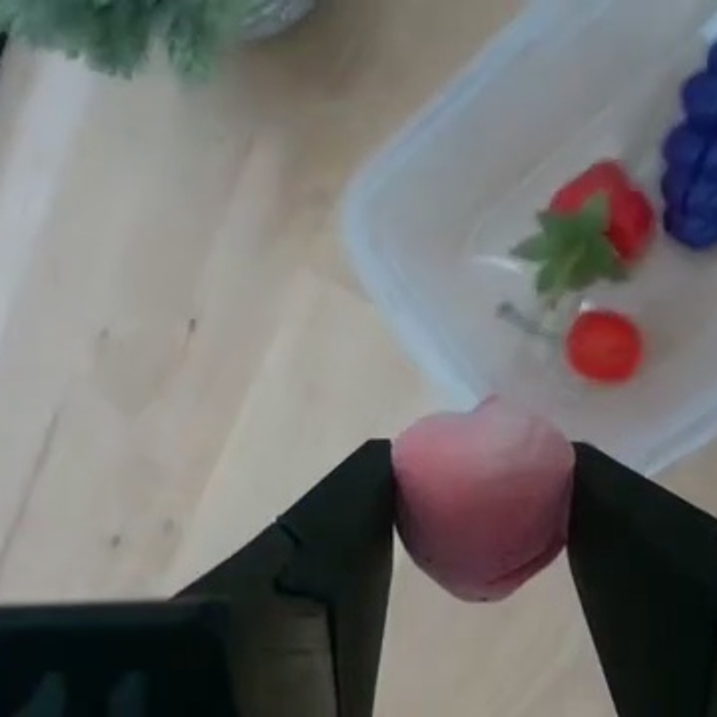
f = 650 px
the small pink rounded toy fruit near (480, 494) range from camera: 9 cm
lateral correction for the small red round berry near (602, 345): right
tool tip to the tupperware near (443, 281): 15 cm
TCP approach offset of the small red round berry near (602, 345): 10 cm
